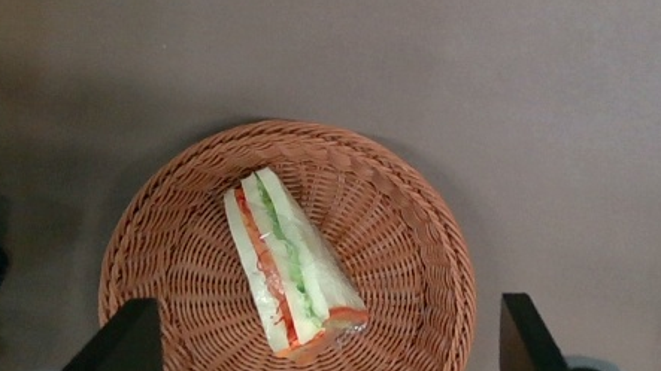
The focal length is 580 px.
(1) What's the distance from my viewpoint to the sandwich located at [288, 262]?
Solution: Roughly 40.4 centimeters
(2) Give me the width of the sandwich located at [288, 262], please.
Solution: Roughly 6.2 centimeters
